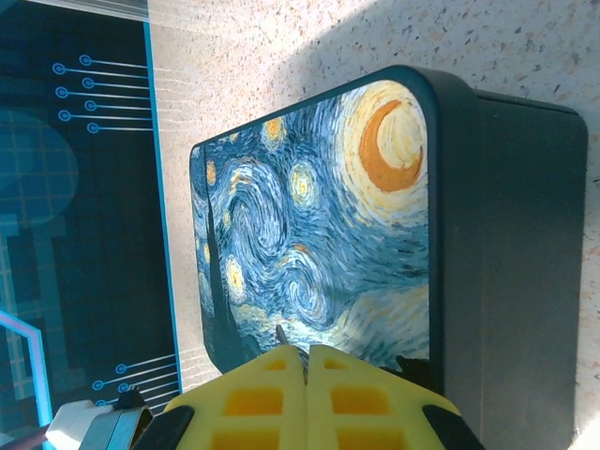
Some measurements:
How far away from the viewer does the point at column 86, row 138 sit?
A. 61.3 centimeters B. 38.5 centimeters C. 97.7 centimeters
A

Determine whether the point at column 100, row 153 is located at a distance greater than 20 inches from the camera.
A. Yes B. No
A

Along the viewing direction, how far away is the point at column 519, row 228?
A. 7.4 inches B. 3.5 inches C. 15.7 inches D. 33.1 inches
B

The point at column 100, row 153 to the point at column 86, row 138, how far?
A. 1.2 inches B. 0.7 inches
A

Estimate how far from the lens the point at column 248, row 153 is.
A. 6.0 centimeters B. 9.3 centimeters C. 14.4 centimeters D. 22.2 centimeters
C

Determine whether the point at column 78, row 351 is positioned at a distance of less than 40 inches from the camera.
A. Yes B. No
A

